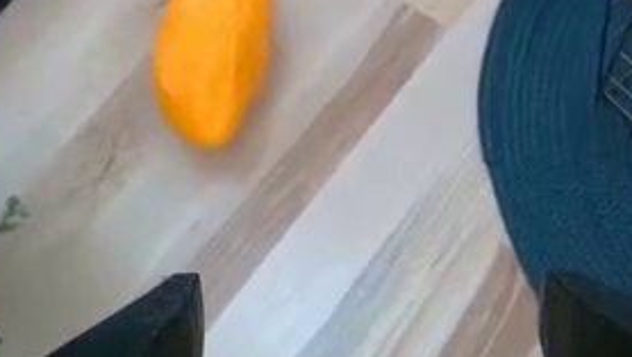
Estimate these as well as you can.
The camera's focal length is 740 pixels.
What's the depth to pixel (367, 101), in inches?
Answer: 16.0 in
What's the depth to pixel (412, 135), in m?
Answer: 0.397 m
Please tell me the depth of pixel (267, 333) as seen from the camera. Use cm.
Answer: 37.0 cm
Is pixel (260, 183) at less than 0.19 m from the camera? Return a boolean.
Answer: false
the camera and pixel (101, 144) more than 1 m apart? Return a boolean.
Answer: false
